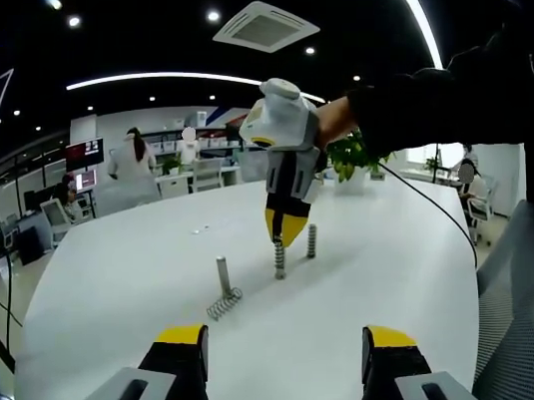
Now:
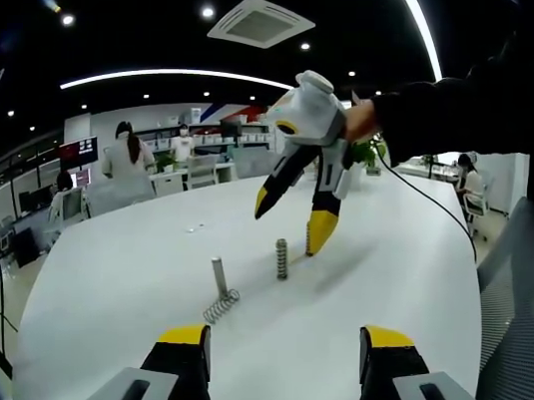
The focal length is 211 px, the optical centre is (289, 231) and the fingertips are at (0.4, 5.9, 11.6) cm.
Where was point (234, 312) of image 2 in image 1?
[236, 310]
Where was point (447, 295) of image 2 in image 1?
[447, 297]
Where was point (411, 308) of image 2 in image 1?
[413, 308]
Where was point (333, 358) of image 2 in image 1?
[334, 355]
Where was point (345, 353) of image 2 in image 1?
[346, 351]
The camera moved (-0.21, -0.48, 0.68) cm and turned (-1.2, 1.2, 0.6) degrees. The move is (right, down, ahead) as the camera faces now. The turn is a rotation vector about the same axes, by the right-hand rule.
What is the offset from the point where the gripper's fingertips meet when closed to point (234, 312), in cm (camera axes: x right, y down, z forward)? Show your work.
In image 1: (236, 310)
Lens distortion: small
Corrected for the turn = (236, 310) rotated by (1.2, -1.2, -0.6) degrees = (233, 306)
Shift in y = 306 - 312 = -6 px, too small to triangulate
Depth ≈ 22.5 cm
Right of the camera ≈ -6.3 cm
Down from the camera ≈ 9.4 cm
From the fingertips = (right, down, depth) - fingertips = (-6.3, 9.4, 22.5) - (0.4, 5.9, 11.6) = (-6.7, 3.5, 10.9) cm
If I closed now, would that point be between the fingertips? no
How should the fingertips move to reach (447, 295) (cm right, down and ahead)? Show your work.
In image 1: (447, 297)
Lens distortion: too large to triangulate
Depth ≈ 22.3 cm
Right of the camera ≈ 22.1 cm
Down from the camera ≈ 9.0 cm
From the fingertips = (right, down, depth) - fingertips = (22.1, 9.0, 22.3) - (0.4, 5.9, 11.6) = (21.7, 3.1, 10.7) cm
If I closed now, would that point be between the fingertips? no
